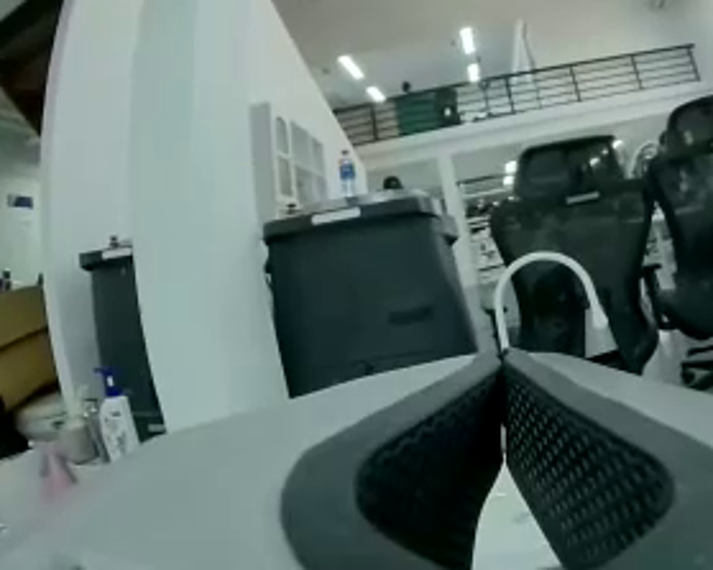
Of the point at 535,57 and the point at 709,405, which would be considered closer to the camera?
the point at 709,405

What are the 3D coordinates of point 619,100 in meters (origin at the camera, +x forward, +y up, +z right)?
(4.642, 2.779, 4.092)

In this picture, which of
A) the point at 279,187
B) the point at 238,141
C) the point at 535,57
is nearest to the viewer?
the point at 238,141

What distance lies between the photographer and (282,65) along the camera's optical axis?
2.97 metres

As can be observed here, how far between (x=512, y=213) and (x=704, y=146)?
666 millimetres

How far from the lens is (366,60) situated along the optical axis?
590.4cm

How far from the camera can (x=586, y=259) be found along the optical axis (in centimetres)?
101.6

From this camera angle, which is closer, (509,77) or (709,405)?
(709,405)

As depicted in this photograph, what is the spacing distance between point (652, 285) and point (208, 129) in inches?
60.13

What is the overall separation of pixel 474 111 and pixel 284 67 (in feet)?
12.08

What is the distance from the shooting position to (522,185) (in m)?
1.01

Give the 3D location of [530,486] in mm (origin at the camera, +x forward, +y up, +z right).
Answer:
(101, -59, 43)

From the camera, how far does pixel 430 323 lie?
108.8 cm

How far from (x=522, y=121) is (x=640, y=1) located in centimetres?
320.7

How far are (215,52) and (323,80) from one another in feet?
19.71

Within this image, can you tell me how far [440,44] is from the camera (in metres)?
5.43

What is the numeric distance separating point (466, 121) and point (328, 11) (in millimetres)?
3231

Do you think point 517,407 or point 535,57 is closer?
point 517,407

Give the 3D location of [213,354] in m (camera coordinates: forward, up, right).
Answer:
(0.907, -0.156, -0.312)

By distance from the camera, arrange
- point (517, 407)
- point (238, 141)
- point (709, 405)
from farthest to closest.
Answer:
point (238, 141), point (517, 407), point (709, 405)

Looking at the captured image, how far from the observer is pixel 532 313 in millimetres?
1169

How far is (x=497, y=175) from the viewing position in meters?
5.46

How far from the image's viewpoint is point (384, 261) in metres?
1.09
